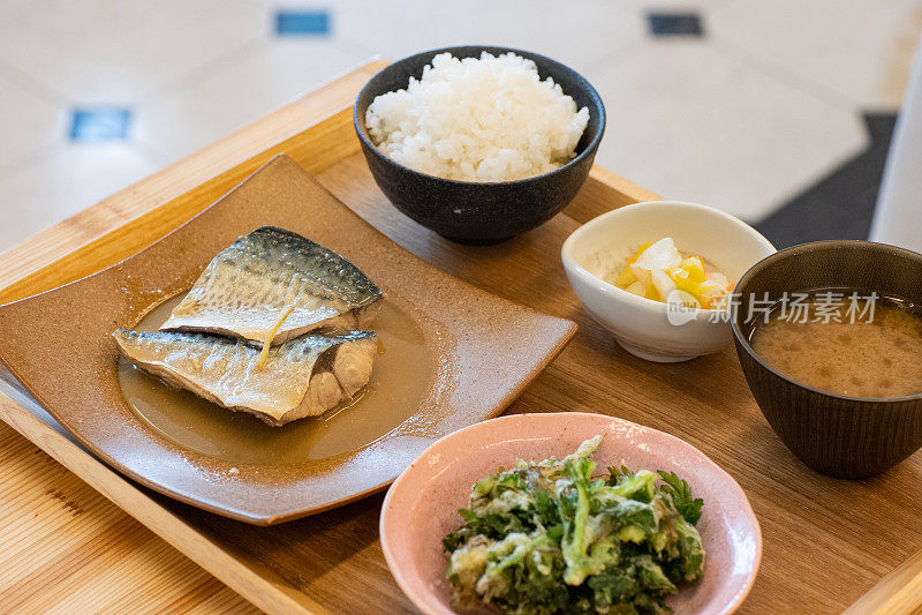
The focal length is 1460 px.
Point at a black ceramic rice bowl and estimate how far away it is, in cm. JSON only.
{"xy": [469, 196], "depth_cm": 69.4}
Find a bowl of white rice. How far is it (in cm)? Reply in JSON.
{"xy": [478, 139], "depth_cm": 71.5}
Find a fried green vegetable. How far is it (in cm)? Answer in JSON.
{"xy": [574, 540], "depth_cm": 54.1}
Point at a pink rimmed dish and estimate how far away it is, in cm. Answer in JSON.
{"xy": [543, 440], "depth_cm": 60.5}
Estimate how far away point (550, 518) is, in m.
0.558
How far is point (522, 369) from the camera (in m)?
0.657
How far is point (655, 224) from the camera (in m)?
0.711
